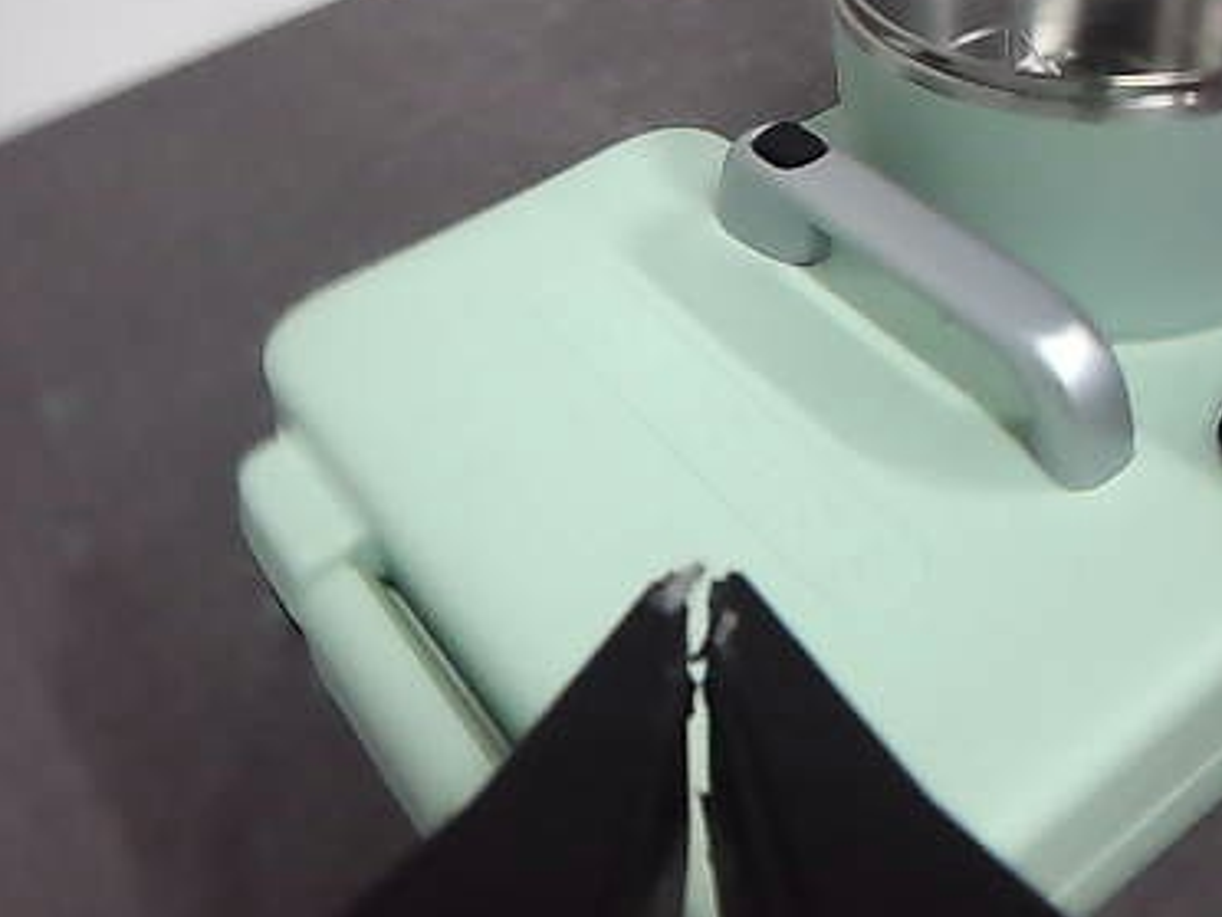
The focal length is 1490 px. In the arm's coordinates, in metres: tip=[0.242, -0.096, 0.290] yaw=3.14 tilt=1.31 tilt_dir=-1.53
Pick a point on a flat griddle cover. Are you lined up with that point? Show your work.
Flat griddle cover: at (704, 435)
Going straight down, the gripper lands: below the image
Offset right in the image ≈ -0.026 m
Offset up in the image ≈ 0.208 m
Image right, in the arm's axes = (cos(yaw), sin(yaw)) = (cos(3.14), sin(3.14)) = (-1.000, 0.002)
Image up, in the arm's axes = (-sin(yaw), cos(yaw)) = (-0.002, -1.000)
Move = offset right × image right + offset up × image up = -0.026 × (-1.000, 0.002) + 0.208 × (-0.002, -1.000) = (0.026, -0.208) m
Goal = tip + move = (0.242, -0.096) + (0.026, -0.208) = (0.268, -0.304) m
Length of the move = √(0.026² + (-0.208)²) = 0.210 m
Lined up (within 0.02 m)? 0.210 ≥ 0.02, so no
